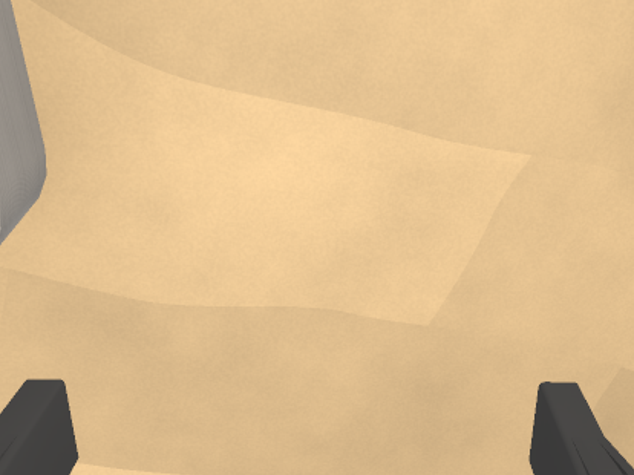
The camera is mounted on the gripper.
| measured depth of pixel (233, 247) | 16.6cm |
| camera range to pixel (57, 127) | 15.0cm |
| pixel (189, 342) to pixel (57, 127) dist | 6.4cm |
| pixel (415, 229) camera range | 16.8cm |
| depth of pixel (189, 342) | 17.8cm |
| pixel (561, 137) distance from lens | 15.9cm |
